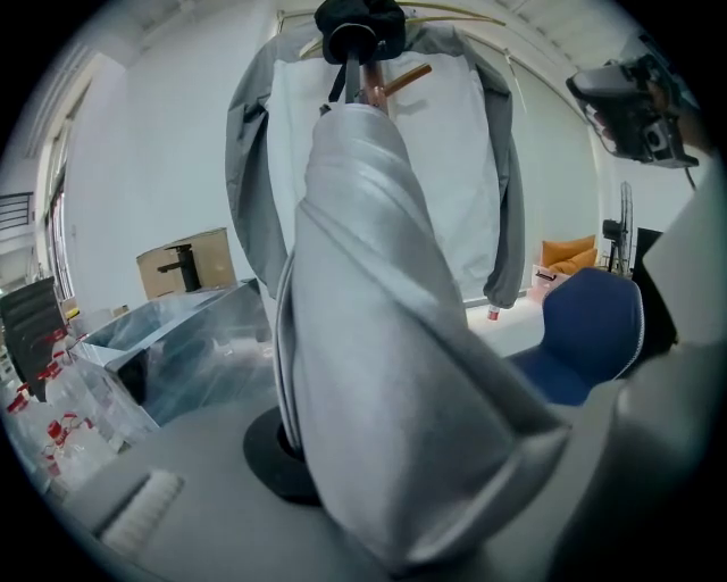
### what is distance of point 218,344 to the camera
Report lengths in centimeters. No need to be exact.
about 32 centimeters

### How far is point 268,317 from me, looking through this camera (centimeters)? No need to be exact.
about 63 centimeters

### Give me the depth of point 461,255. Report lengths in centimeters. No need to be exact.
about 26 centimeters

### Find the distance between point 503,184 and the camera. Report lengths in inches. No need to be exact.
about 9 inches

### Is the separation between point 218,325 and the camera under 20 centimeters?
no

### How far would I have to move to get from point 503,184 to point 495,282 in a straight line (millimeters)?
about 192 millimeters

